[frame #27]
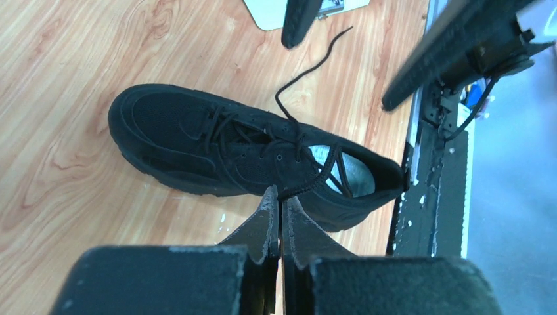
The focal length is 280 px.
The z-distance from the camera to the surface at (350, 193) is twenty-seven centimetres.
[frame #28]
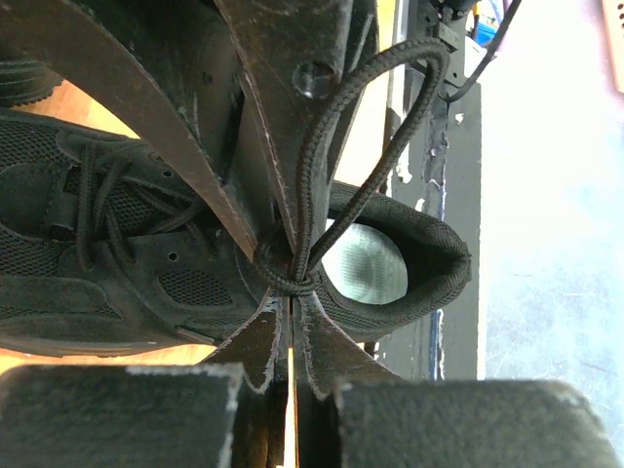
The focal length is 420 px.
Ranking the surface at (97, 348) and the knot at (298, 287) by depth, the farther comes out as the surface at (97, 348).
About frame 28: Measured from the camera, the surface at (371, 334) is twenty centimetres away.
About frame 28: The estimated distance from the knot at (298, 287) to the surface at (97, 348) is twelve centimetres.
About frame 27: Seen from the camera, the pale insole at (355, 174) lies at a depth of thirty centimetres.
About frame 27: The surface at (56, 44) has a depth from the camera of twenty-eight centimetres.
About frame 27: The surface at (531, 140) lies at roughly fifty-five centimetres from the camera.
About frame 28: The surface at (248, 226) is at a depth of twelve centimetres.
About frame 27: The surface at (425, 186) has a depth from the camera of forty-two centimetres.
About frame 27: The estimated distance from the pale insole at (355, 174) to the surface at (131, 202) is twenty-two centimetres.
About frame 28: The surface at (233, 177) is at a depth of eleven centimetres.
